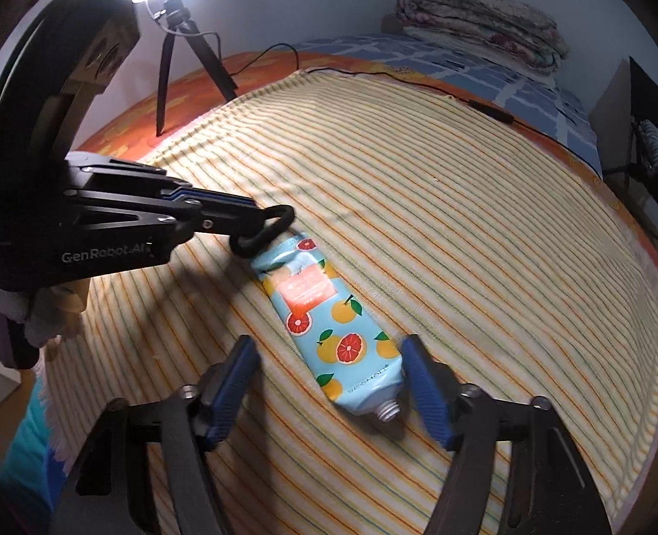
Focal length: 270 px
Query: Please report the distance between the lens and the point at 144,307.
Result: 13.3 cm
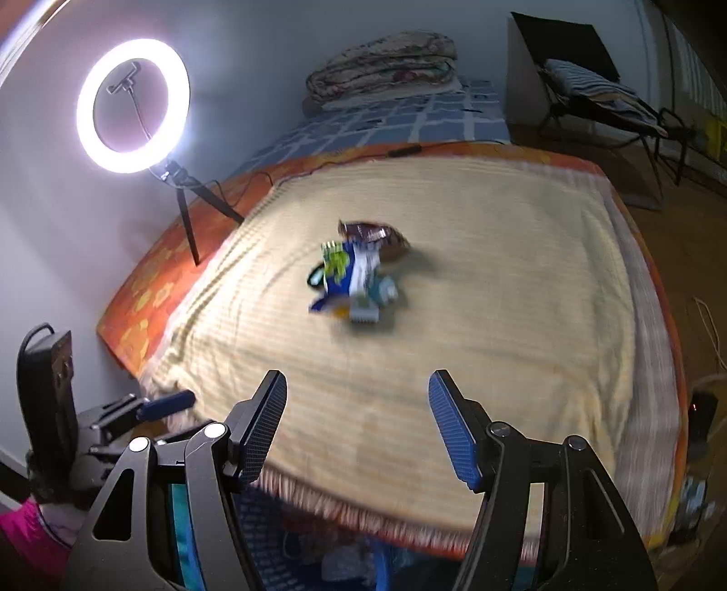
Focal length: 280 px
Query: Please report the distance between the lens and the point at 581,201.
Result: 28.0 cm
